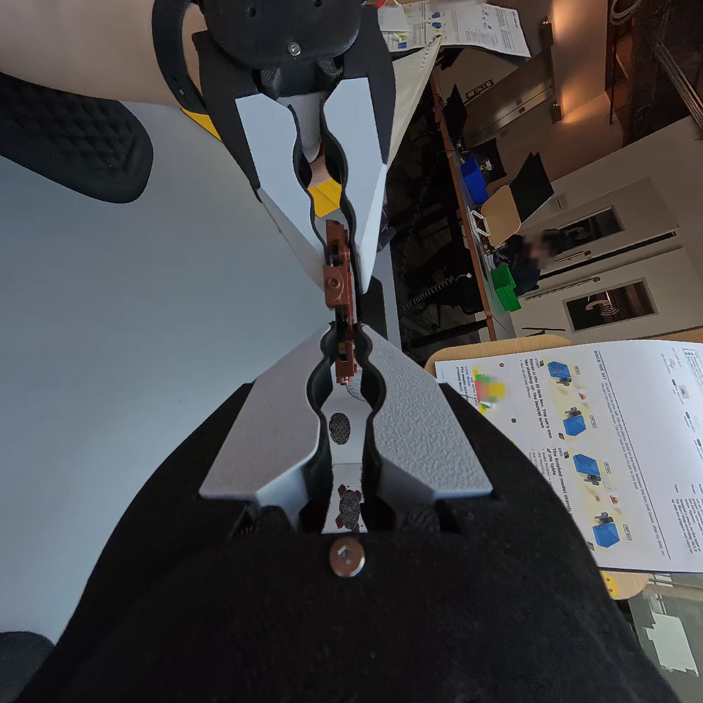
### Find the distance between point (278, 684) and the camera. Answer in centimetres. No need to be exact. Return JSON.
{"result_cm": 4}

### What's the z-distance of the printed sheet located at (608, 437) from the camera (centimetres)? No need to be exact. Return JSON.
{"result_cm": 40}

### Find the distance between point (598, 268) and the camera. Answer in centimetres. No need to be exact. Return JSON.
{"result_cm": 388}

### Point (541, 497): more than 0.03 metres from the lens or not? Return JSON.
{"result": true}

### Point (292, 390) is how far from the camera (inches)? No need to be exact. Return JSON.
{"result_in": 4}

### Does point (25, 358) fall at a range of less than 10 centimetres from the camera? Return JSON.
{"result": false}

